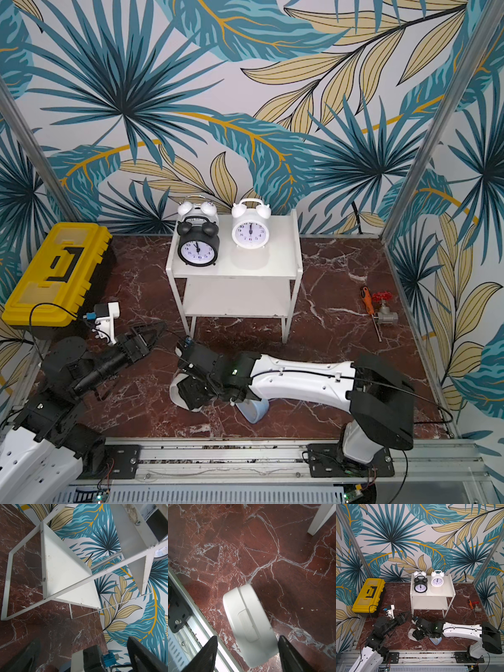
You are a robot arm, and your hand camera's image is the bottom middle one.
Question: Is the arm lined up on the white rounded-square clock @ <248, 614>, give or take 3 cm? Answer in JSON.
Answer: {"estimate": true}

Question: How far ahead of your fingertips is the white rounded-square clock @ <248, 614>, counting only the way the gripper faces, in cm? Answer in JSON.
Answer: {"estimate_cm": 1.4}

